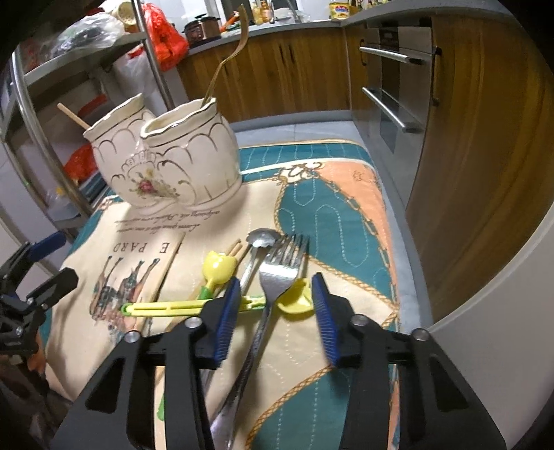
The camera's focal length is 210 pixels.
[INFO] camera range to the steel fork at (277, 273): 0.136 meters
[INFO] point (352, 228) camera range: 0.162 meters
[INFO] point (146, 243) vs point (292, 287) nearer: point (292, 287)
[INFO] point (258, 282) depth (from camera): 0.148 meters
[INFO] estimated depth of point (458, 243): 0.327 meters
